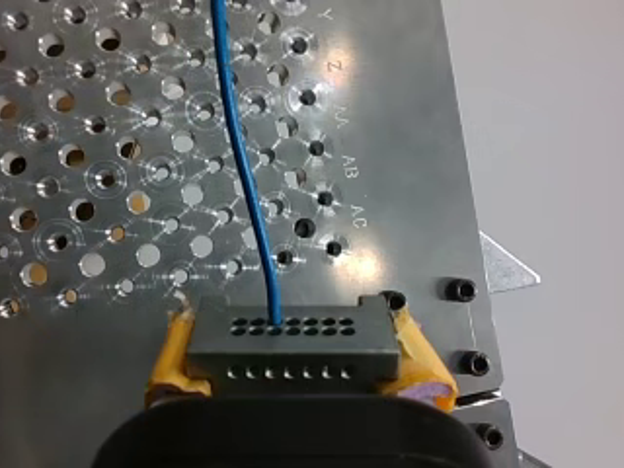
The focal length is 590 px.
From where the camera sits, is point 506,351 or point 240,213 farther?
point 506,351

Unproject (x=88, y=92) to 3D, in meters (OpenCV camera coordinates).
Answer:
(-0.081, -0.051, 0.212)

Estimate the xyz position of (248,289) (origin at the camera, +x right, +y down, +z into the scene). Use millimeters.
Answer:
(-24, 21, 222)

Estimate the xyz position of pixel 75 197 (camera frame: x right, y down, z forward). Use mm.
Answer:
(-86, -13, 210)

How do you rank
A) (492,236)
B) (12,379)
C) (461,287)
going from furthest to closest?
(492,236)
(461,287)
(12,379)

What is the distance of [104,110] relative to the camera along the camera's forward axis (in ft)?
0.699

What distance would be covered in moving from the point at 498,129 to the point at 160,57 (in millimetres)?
150

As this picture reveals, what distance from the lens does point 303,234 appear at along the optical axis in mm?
231

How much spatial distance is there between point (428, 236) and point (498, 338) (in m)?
0.064

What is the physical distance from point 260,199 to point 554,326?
151 mm

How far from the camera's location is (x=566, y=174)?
0.277 meters

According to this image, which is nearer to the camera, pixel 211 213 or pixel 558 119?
pixel 211 213

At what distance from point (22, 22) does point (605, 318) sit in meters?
0.276

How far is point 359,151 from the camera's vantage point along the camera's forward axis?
235 millimetres

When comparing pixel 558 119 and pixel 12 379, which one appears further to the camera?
pixel 558 119

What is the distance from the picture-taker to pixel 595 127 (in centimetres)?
28.1

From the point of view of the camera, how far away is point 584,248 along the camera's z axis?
27.9 cm

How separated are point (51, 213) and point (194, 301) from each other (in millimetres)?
60

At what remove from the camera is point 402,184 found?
0.784 feet

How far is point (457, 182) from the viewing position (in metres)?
0.244

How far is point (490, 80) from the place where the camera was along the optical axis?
269 mm

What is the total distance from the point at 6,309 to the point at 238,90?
4.57 inches

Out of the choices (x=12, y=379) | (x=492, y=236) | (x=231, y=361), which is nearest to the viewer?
(x=231, y=361)
